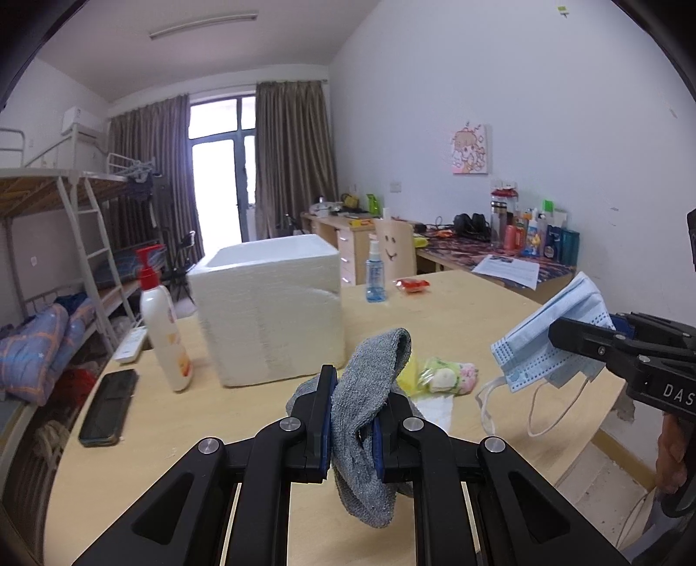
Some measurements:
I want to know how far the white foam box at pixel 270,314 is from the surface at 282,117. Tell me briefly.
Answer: Approximately 379 cm.
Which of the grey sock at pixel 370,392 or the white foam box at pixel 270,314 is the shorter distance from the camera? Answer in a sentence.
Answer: It's the grey sock.
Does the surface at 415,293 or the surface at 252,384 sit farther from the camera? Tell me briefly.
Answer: the surface at 415,293
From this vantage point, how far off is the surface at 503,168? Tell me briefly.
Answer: 110 cm.
